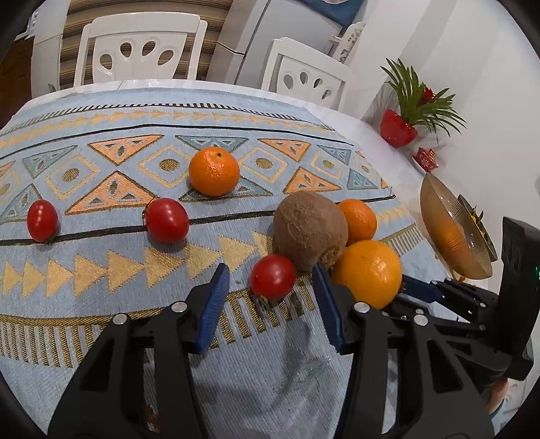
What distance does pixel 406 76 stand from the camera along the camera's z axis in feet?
1.563

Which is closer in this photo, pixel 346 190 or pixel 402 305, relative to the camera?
pixel 402 305

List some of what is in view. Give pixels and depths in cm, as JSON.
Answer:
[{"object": "red tomato", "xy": [272, 276], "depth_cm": 11.8}, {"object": "patterned blue cloth", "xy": [101, 304], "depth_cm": 8.3}, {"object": "mandarin", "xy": [359, 220], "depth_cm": 16.8}, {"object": "brown kiwi", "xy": [311, 230], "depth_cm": 12.4}]

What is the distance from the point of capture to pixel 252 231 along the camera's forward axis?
6.34 inches

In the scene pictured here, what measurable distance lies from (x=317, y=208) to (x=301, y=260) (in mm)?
34

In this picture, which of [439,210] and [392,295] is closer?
[392,295]

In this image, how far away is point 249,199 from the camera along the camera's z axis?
0.182 metres

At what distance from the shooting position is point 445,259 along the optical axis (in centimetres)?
26.9

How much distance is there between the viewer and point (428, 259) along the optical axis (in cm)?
23.6

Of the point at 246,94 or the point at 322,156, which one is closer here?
the point at 322,156

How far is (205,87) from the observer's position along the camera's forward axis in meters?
0.349

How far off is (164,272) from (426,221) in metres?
0.397

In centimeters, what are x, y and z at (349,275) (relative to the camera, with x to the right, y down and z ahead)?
(5.3, 3.9, 12.9)

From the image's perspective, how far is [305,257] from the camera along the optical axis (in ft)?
0.418

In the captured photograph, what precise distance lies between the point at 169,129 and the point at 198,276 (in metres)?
0.164

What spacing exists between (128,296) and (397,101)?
100.5 centimetres

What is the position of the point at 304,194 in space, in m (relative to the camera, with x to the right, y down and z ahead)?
(0.024, -0.016, 0.143)

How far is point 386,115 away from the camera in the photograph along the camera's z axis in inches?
24.32
